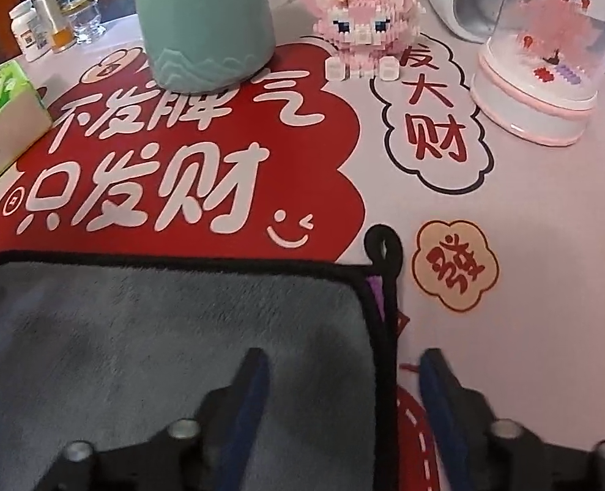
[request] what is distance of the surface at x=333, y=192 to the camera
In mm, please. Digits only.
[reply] 223
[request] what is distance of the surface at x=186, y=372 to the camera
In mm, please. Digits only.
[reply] 162
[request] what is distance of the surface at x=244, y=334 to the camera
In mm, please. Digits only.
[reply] 170
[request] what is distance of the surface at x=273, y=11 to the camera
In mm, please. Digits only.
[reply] 380
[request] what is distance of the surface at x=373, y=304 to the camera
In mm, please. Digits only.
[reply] 166
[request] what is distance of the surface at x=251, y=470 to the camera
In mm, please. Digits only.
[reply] 134
